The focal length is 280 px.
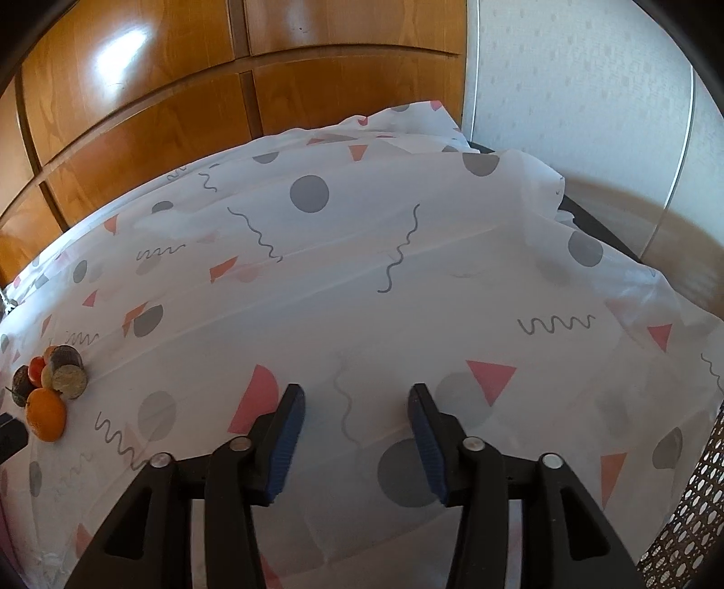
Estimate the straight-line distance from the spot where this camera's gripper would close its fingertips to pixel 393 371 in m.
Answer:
0.020

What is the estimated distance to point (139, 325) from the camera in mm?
162

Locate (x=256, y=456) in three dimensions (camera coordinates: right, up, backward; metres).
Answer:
(-0.028, -0.039, -0.067)

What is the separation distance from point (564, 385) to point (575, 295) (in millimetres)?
81

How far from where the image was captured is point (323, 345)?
146mm

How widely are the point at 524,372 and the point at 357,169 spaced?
0.177 meters

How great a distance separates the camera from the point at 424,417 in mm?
89

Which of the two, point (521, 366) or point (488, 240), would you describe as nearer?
point (521, 366)

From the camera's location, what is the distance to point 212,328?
156mm

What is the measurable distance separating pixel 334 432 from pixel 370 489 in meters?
0.030

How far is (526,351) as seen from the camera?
135 millimetres

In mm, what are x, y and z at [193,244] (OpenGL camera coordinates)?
(-149, 65, -220)

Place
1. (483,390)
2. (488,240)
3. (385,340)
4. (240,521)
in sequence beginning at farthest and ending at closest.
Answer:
(488,240), (385,340), (483,390), (240,521)

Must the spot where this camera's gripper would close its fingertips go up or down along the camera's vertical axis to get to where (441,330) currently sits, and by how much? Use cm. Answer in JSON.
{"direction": "up", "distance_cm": 2.8}

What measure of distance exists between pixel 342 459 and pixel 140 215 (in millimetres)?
326

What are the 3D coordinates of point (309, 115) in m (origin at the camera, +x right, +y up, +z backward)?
(-0.071, 0.309, -0.344)

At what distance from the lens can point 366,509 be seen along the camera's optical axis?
9.3 cm

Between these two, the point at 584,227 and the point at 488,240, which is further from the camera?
the point at 584,227

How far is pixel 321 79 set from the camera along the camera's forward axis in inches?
11.92

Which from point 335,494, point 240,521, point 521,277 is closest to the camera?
point 240,521

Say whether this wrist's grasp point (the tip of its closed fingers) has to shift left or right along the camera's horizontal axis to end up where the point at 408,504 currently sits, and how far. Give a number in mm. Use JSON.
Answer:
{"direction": "right", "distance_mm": 20}

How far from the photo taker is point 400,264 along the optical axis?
0.588 feet

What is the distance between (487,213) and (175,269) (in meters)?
0.260

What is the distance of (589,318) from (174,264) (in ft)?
1.088

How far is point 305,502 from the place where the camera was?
0.095m

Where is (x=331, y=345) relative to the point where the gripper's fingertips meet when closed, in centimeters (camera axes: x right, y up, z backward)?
(-1.4, 2.1, -1.6)
